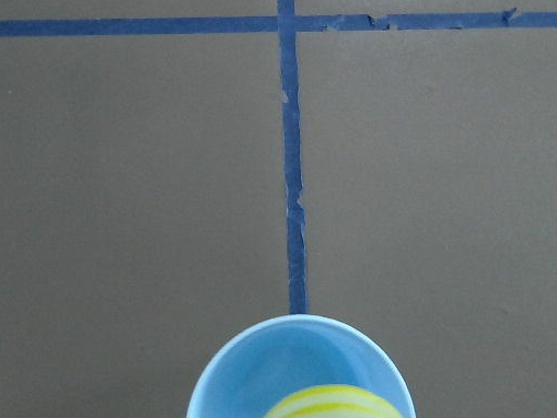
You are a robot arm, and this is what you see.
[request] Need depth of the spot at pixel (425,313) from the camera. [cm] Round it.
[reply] 26cm.
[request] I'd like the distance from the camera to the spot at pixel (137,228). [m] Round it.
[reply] 0.26m.
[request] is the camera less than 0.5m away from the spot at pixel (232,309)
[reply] Yes.
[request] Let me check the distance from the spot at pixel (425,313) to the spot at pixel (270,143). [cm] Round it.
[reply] 12cm.
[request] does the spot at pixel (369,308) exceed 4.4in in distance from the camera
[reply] Yes.
